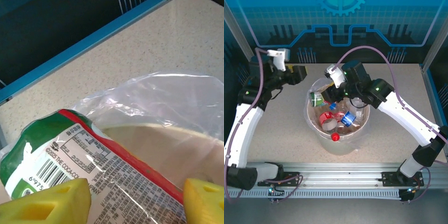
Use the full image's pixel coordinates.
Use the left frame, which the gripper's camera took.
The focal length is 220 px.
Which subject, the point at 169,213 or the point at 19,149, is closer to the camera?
the point at 169,213

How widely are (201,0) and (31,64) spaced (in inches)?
21.93

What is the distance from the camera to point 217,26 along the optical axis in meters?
0.57

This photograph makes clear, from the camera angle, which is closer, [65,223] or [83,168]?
[65,223]

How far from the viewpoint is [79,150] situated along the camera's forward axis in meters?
0.10

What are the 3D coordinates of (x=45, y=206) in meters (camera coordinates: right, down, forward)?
(-0.022, 0.031, 0.073)

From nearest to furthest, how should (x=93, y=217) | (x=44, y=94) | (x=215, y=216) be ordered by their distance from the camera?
1. (x=215, y=216)
2. (x=93, y=217)
3. (x=44, y=94)

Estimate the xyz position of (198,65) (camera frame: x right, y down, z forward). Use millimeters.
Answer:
(216, -117, 523)

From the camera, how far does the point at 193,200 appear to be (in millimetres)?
77

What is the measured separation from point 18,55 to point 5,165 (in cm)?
58.5

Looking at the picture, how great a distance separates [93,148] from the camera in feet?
0.34

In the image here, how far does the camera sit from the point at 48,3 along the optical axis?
22.53 inches

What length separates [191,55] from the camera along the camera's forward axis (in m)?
0.54

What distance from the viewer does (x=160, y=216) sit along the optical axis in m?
0.09

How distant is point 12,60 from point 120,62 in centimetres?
30.6

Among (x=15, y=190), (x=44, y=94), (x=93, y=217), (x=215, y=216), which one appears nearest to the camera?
(x=215, y=216)

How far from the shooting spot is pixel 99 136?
110mm

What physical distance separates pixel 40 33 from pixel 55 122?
0.58 metres

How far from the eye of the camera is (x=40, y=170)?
0.338 feet

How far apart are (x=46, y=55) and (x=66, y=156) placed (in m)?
0.63

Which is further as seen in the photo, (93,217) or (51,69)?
(51,69)

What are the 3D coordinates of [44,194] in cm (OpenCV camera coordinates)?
(-2.3, 2.9, 7.7)
